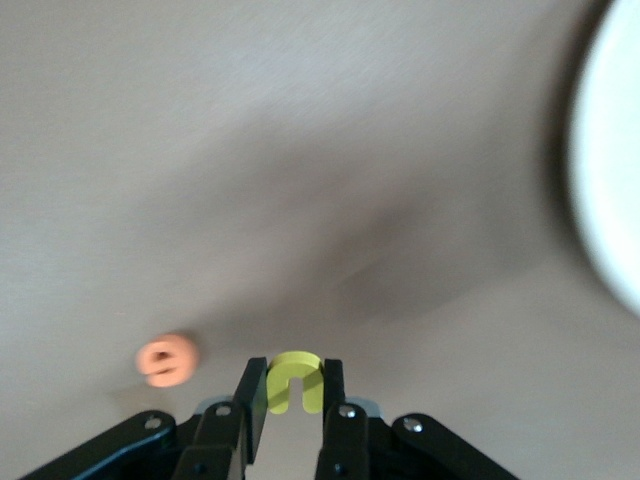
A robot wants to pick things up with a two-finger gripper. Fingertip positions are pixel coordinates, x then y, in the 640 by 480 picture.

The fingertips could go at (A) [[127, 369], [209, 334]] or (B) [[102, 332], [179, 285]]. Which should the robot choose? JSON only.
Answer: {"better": "A", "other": "misses"}

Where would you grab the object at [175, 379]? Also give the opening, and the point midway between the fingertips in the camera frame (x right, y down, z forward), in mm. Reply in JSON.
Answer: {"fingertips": [[129, 333], [212, 379]], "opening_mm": 48, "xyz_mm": [-78, 59, 198]}

